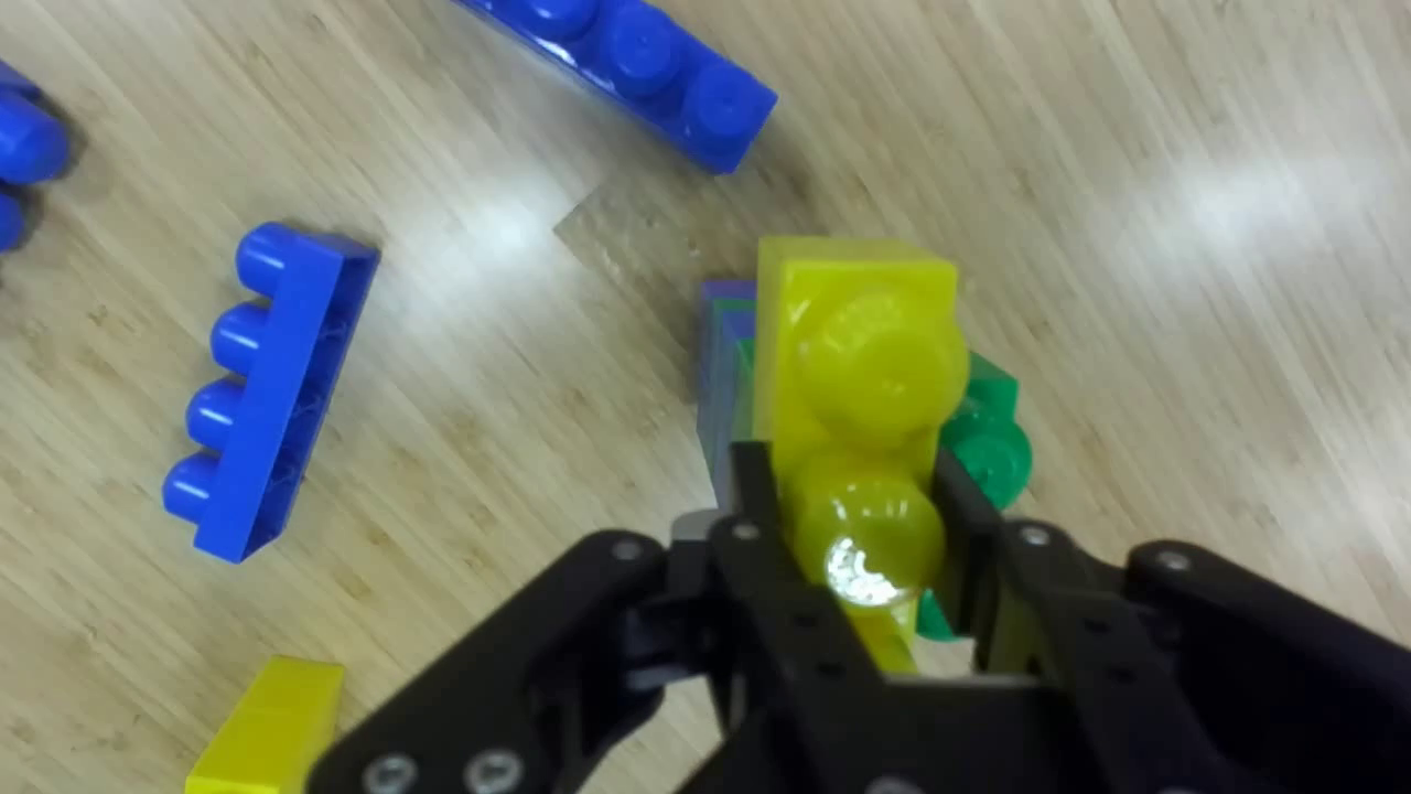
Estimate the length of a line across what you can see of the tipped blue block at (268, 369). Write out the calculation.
Actual size ≈ 12.7 cm
Edge pixels: (206, 550), (315, 235)
Size in pixels = √((315 - 206)² + (550 - 235)²) = 333 px
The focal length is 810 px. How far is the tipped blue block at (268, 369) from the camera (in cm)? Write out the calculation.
Depth = focal length × actual size / size in pixels = 810 × 12.7 / 333 = 30.9 cm
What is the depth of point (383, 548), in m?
0.34
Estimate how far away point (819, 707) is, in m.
0.08
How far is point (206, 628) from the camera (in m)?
0.35
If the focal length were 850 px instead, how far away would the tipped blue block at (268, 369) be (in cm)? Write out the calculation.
Depth = focal length × actual size / size in pixels = 850 × 12.7 / 333 = 32.4 cm
